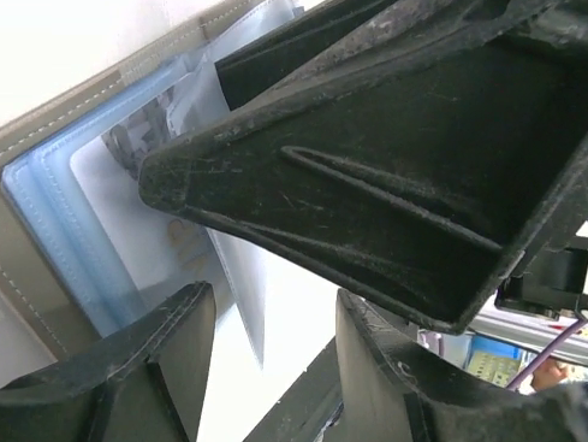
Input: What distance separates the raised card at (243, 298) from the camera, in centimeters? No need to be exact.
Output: 16cm
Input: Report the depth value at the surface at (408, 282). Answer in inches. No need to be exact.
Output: 4in
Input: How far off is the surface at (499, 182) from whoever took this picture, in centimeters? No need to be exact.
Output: 10cm
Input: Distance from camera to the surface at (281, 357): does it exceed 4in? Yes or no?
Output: yes
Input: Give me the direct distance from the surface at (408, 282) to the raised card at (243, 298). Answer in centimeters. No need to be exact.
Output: 7cm
